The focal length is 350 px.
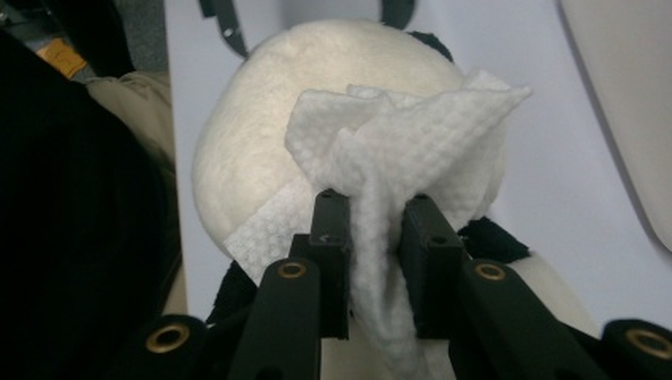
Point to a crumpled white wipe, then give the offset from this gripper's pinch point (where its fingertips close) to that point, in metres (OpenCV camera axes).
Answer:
(412, 125), offset (0.012, -0.024, -0.021)

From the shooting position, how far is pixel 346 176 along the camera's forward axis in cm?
9.4

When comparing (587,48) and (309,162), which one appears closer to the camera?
(309,162)

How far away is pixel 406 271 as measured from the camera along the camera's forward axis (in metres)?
0.086

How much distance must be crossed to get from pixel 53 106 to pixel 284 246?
28.0cm

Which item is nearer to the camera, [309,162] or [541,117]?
[309,162]

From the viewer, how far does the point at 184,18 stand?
0.281 metres

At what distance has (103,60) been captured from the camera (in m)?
0.484

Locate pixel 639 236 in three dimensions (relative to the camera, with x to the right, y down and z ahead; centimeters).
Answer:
(19.4, 3.0, 21.8)

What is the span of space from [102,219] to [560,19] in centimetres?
40.0

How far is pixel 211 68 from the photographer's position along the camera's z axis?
0.265m

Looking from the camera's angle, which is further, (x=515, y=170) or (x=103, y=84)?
(x=103, y=84)

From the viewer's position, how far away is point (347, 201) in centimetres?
9.4

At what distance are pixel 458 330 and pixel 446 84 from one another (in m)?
0.089

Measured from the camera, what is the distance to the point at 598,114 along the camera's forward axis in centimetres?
24.7

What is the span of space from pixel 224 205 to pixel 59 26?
500 mm

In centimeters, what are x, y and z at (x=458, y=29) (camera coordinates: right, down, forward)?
(9.8, -12.8, 27.4)

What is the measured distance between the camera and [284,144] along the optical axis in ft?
0.349
